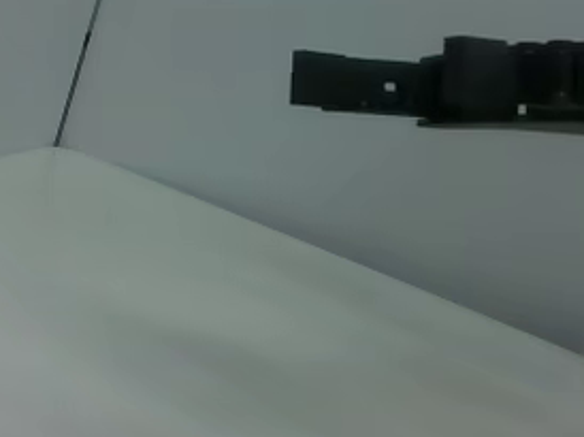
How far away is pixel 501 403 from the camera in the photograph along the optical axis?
0.689 meters

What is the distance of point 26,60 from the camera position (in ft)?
2.671

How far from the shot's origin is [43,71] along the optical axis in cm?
84.3

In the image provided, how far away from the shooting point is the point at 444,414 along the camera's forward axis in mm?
646

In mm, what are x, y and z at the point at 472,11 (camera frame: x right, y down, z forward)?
(112, -130, 827)

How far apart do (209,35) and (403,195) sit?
0.550ft

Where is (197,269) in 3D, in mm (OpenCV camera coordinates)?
(-54, 29, 736)

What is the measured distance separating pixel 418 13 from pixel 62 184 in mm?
251

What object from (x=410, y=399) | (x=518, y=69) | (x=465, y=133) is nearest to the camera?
(x=518, y=69)

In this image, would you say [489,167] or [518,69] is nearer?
[518,69]

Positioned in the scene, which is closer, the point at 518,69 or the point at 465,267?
the point at 518,69

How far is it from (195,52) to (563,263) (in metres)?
0.275

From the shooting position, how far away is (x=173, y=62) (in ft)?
2.887

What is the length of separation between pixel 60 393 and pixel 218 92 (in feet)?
1.257

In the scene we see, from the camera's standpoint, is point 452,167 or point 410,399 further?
point 452,167

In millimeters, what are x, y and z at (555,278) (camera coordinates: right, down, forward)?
(164, 37, 846)

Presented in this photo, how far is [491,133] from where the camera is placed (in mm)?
839

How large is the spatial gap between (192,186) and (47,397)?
1.260ft

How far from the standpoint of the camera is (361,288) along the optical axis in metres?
0.800

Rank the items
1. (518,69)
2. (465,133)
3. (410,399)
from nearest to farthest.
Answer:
(518,69), (410,399), (465,133)

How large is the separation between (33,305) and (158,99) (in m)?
0.309

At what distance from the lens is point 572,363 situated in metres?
0.792

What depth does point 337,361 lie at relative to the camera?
67.0cm
